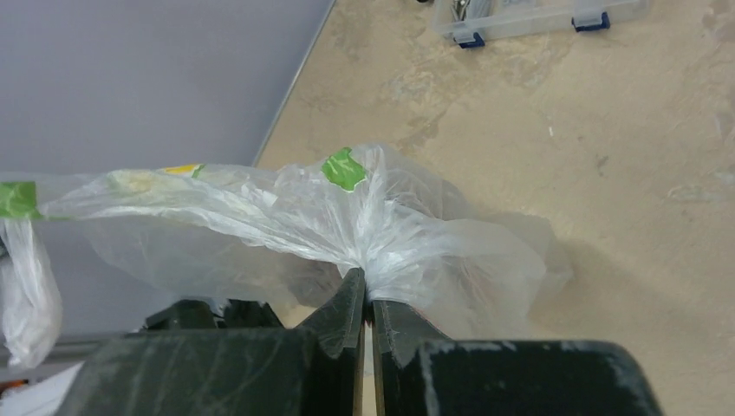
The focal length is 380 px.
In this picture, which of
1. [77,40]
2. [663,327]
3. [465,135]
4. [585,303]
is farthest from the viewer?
[77,40]

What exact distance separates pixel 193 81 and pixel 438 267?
1.968ft

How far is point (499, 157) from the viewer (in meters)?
0.37

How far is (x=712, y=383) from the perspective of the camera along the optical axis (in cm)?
24.5

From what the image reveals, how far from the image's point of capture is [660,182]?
0.28m

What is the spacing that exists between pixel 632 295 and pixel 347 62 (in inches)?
17.82

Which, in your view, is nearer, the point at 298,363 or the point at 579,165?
the point at 298,363

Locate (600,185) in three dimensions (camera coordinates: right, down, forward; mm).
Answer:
(186, -23, 308)

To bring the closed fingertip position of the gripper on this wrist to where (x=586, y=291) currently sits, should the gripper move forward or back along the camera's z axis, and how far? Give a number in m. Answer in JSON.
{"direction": "forward", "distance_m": 0.153}

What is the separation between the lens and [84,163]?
0.55 metres

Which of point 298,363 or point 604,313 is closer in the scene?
point 298,363

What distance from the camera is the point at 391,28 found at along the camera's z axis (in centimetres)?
50.1

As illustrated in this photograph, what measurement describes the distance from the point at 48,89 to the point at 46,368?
1.504 feet

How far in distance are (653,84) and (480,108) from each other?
0.15 m

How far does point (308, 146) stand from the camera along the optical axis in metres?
0.57

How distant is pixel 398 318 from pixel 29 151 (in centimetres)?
64.3

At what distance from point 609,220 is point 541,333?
10.8cm

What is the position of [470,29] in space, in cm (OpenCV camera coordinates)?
(9.8, -18.8, 38.3)

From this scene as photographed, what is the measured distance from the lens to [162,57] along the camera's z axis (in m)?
0.55

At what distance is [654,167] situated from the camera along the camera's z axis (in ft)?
0.94

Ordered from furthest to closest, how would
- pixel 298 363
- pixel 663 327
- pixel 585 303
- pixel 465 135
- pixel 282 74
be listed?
pixel 282 74
pixel 465 135
pixel 585 303
pixel 663 327
pixel 298 363

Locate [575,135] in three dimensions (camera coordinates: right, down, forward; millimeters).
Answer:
(176, -68, 327)

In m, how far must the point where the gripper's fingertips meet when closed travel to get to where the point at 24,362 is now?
0.19

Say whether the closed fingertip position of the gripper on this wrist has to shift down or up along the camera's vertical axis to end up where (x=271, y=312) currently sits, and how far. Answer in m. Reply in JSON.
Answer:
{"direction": "down", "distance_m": 0.119}

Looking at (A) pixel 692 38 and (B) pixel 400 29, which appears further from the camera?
(B) pixel 400 29

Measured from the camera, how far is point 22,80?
1.539 ft

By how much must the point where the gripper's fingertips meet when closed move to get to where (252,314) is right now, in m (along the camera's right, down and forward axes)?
(-0.180, 0.125, 0.413)
